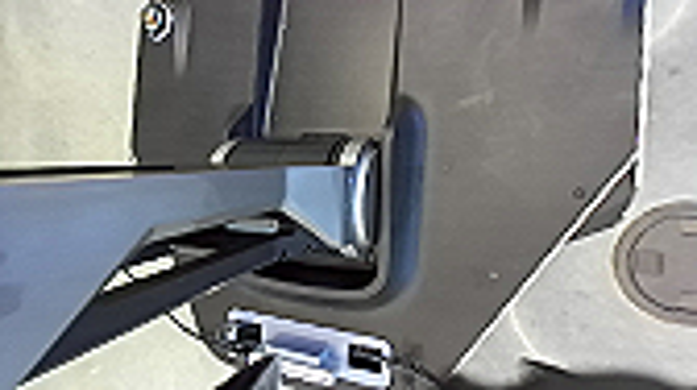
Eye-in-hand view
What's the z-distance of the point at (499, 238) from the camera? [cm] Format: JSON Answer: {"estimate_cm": 35.9}
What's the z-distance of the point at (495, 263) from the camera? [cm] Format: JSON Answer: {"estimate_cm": 35.8}
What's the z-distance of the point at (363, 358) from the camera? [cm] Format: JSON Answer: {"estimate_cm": 39.6}
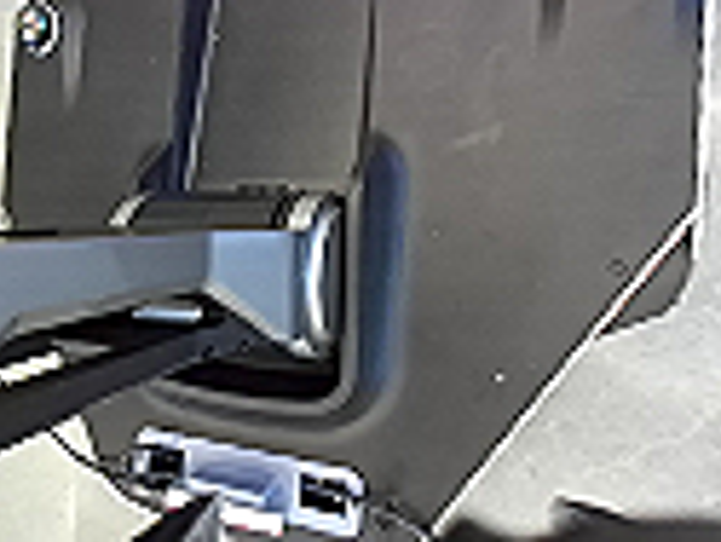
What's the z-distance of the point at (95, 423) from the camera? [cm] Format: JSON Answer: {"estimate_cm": 50.6}
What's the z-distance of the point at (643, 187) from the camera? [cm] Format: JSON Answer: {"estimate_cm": 36.0}
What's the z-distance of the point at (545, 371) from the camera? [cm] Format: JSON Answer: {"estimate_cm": 36.6}
